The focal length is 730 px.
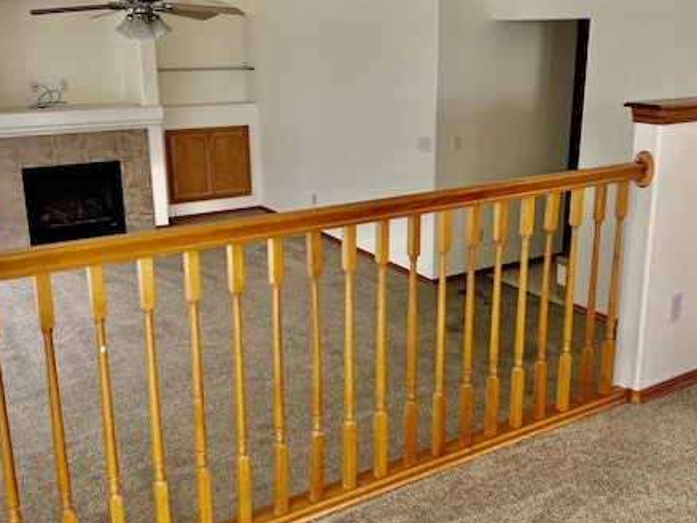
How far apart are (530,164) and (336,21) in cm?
193

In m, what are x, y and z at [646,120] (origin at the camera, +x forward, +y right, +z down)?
(2.83, 1.18, -0.56)

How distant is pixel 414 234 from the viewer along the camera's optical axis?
2363 mm

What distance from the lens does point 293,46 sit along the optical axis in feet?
21.3

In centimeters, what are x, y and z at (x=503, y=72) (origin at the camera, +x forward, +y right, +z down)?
(513, 110, -135)

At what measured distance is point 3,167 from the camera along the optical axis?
625 cm

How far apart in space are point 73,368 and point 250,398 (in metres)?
1.07

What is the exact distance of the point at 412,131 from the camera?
516 cm

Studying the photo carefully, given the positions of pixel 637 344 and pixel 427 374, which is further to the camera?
pixel 427 374

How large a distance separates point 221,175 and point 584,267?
13.1ft

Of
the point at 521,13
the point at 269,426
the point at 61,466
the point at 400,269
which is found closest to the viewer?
the point at 61,466

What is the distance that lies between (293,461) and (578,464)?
1.10m

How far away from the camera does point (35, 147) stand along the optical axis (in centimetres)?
634

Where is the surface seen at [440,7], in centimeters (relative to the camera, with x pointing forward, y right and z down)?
(471, 60, -166)

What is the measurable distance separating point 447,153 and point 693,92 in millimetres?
1687

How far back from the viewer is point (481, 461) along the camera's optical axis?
107 inches

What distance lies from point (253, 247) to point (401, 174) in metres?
1.77

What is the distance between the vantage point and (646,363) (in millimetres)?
3121

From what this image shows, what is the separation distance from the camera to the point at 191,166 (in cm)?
730

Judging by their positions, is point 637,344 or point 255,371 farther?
point 255,371

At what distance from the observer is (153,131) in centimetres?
679

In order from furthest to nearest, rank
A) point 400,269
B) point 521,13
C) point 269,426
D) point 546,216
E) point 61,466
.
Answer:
point 400,269 → point 521,13 → point 269,426 → point 546,216 → point 61,466

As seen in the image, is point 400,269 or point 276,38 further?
point 276,38
